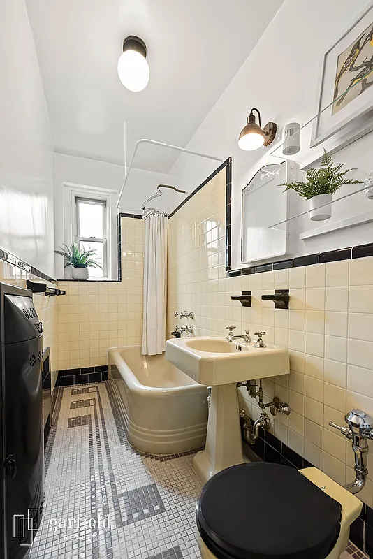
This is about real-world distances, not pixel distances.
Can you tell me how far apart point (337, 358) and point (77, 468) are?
157cm

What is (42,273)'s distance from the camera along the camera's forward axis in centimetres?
193

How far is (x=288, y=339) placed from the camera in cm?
136

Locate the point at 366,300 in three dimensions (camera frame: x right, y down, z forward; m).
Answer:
(0.70, 0.08, 0.98)

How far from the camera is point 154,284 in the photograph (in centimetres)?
312

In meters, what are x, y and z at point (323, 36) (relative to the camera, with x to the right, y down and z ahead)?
(0.65, -1.15, 1.20)

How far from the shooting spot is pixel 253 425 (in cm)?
152

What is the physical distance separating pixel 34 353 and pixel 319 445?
1.31 m

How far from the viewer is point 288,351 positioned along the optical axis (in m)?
1.35

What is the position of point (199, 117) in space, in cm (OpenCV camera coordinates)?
(12, -152, 236)

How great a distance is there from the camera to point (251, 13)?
151cm

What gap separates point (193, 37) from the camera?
1.65 meters

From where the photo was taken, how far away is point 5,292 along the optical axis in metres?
0.80

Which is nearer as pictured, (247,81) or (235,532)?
(235,532)

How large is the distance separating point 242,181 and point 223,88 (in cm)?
89

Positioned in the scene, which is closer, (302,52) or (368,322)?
(368,322)

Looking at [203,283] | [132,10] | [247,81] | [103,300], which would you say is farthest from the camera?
[103,300]

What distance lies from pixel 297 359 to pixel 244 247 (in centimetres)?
79

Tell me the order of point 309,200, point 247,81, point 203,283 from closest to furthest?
point 309,200 → point 247,81 → point 203,283

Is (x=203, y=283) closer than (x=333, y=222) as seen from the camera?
No

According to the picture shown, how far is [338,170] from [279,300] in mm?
662

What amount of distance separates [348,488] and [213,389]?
0.70 metres

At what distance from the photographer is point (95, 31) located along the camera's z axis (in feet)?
5.23
